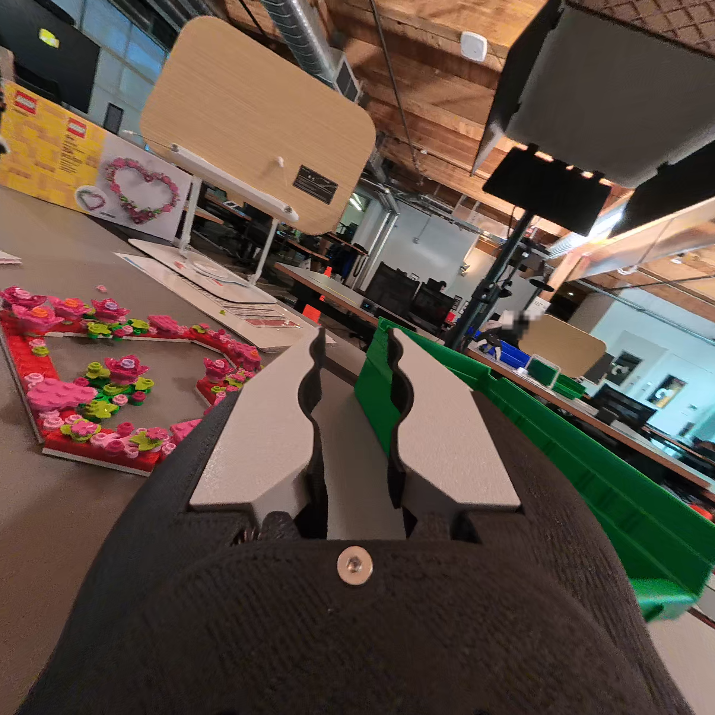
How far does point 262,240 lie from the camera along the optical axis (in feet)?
13.916

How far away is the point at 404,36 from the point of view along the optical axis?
361.5 cm

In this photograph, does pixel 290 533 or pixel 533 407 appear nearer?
pixel 290 533

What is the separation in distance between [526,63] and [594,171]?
229 millimetres

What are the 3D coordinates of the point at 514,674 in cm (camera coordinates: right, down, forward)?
(2.1, 4.2, 3.9)

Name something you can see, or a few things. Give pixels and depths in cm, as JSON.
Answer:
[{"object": "yellow-and-white cardboard set box", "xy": [77, 166], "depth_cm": 48.8}, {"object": "long green plastic bin", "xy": [580, 444], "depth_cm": 32.0}]

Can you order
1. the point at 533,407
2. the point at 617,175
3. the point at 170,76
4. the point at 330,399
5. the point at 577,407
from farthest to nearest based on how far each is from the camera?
1. the point at 577,407
2. the point at 170,76
3. the point at 617,175
4. the point at 533,407
5. the point at 330,399

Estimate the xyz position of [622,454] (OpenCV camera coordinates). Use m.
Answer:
(1.297, 0.476, 1.471)

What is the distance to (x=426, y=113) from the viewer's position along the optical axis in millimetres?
4641

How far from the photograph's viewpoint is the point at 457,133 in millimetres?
4906

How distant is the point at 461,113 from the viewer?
3868 millimetres

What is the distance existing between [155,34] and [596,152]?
7.748 metres

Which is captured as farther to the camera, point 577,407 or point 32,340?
point 577,407

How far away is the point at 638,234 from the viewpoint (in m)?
3.915

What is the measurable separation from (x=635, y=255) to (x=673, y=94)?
4696 millimetres

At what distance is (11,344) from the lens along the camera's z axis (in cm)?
18.7

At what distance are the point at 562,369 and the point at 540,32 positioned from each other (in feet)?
5.374

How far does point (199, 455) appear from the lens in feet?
0.243
